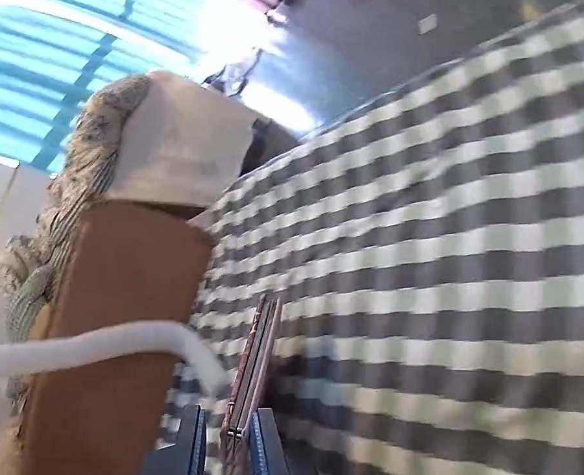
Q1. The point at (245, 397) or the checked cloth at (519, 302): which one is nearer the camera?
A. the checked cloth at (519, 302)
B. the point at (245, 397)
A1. A.

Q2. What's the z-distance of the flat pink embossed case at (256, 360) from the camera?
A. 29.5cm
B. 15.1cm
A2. B.

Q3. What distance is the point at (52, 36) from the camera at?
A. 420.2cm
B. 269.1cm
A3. B.

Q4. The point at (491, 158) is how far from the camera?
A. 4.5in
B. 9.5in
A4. A.

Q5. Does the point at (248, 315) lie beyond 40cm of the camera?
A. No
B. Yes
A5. A.

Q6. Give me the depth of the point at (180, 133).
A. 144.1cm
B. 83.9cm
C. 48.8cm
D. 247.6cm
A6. A.

